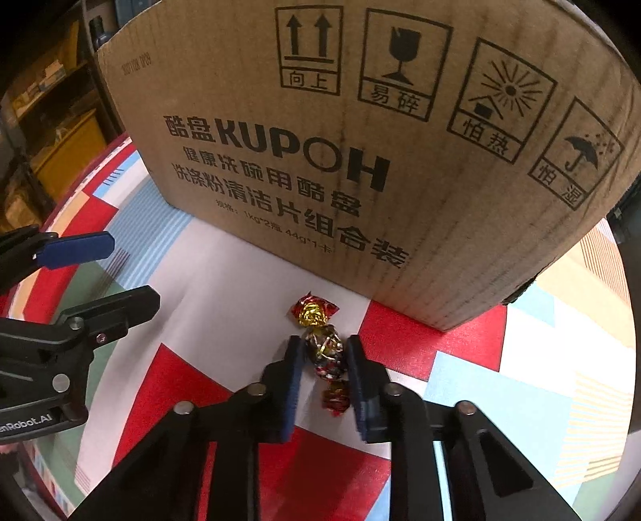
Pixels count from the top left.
**Please compute the straight-line distance between point (182,363) and point (262,202). [metres] Just the number.**
0.102

**Please compute the straight-line distance between point (418,204) and point (206,354). [metres] Just the number.**
0.130

**Please compute the straight-line distance between point (182,382) and point (484,128). [metres] Just the number.**
0.168

**Tell me how far into the scene point (418,204) sits, measured from the camera. [metres] Just the number.**
0.065

